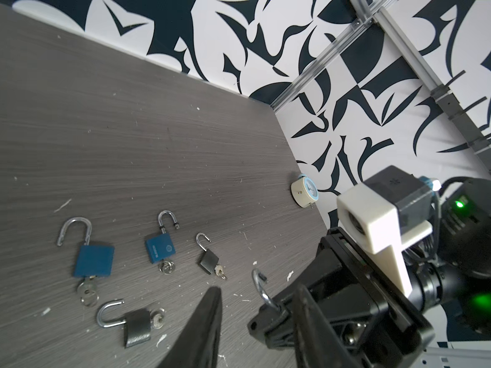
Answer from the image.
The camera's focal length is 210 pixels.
Keeping the silver key at column 219, row 269 visible while masking the little grey padlock at column 141, row 320, from which side of the image should a card slide in: right or left?
left
If the items were listed from top to bottom as they appear in the image, would the big blue padlock at column 96, row 256 come before the little grey padlock at column 141, row 320?
yes
If each object's y is its pixel distance from the top edge of the image, which is nearer zero, the big blue padlock at column 96, row 256 or the little grey padlock at column 141, row 320?
the big blue padlock
After swapping the positions of the little grey padlock at column 141, row 320 and the silver key at column 219, row 269 in an editor, which side of the silver key at column 219, row 269 is the little grey padlock at column 141, row 320 on, right or left?
right
